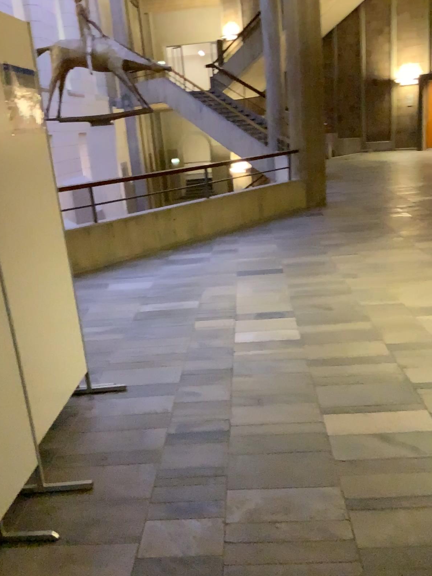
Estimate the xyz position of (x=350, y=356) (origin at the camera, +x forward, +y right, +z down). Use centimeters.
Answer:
(348, 81, 41)

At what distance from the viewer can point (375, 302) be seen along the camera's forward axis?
4.38m

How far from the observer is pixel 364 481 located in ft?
7.48

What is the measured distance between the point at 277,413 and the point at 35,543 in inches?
51.0

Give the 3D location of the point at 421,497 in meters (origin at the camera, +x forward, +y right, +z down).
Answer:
(2.15, 0.77, 0.78)

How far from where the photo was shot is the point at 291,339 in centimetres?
381

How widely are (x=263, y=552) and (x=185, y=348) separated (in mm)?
1995

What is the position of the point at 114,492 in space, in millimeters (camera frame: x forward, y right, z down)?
(2339, -415, 834)

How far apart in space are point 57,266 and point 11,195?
0.64 metres

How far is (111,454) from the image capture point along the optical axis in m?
2.63

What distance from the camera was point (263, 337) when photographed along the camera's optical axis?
3904 millimetres

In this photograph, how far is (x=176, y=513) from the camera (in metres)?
2.18

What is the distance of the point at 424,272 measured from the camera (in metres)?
4.95

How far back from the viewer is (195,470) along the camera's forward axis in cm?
245

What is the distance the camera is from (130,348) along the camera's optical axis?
3.93 meters

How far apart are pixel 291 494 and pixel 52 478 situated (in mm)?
1019
